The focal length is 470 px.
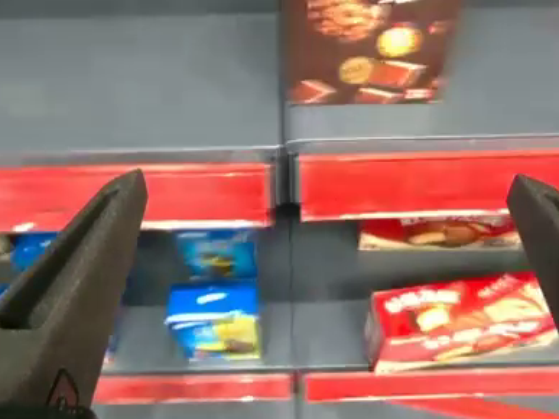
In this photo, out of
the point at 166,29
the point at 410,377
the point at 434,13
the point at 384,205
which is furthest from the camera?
the point at 410,377

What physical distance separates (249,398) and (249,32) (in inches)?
19.64

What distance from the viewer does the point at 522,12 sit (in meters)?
0.339

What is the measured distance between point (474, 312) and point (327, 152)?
0.371 metres

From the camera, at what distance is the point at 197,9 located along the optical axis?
0.363m

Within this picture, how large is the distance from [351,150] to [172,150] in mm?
103

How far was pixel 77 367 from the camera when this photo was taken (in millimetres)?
86

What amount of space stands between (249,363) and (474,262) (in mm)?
366

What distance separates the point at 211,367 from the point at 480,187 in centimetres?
48.9

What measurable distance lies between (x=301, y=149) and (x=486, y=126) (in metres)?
0.110

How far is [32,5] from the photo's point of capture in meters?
0.378

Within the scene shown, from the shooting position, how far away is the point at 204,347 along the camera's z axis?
2.020 feet

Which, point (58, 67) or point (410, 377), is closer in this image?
point (58, 67)

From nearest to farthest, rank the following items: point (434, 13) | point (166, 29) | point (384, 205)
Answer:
point (434, 13) < point (384, 205) < point (166, 29)

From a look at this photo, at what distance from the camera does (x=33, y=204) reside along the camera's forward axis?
0.937 feet

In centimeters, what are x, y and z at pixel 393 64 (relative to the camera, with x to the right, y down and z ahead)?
(6.4, -8.1, 25.8)

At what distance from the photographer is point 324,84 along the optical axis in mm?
272

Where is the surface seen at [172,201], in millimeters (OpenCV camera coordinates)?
(-63, -5, 281)

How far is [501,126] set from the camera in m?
0.271

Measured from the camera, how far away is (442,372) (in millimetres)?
618

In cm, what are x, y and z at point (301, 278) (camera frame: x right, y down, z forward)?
(3.4, 10.3, 71.4)

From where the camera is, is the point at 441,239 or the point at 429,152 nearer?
the point at 429,152
